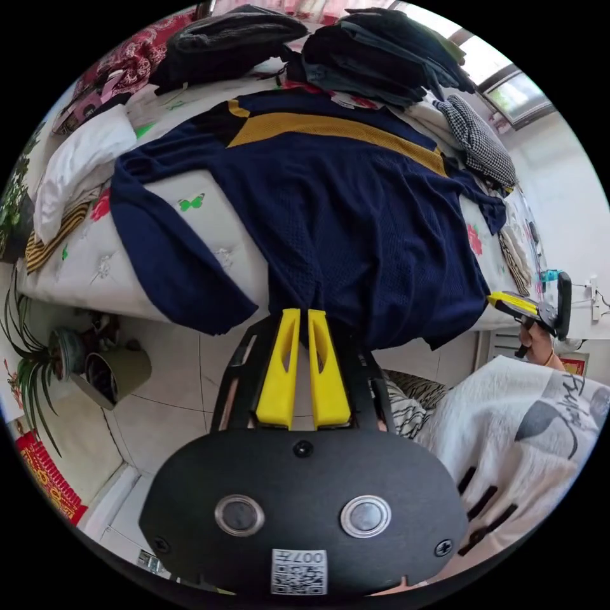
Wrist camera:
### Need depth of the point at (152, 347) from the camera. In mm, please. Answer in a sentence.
Looking through the camera, the point at (152, 347) is about 787 mm away.

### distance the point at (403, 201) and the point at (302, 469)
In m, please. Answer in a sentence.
The straight-line distance between the point at (403, 201) and the point at (302, 469) is 0.315 m.

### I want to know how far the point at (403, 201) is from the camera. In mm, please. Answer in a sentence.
The camera is separated from the point at (403, 201) by 218 mm.

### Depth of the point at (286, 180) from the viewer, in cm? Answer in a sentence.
The camera is separated from the point at (286, 180) by 18.5 cm.

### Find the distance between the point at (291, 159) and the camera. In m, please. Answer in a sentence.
The camera is separated from the point at (291, 159) by 0.188 m.

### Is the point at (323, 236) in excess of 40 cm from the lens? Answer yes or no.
no

